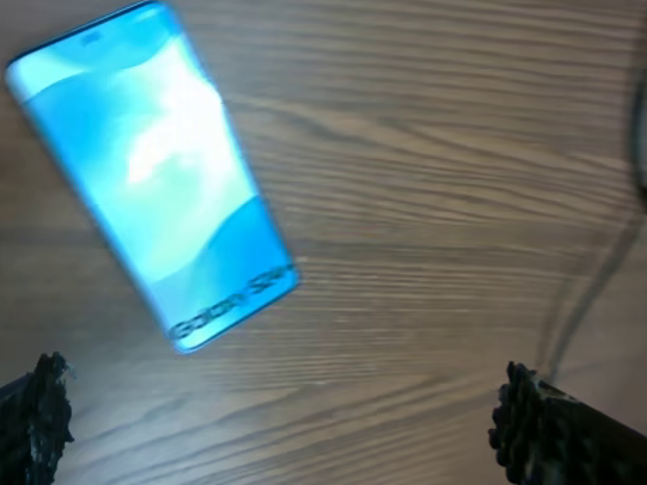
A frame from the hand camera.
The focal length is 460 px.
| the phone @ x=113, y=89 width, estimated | 8 cm |
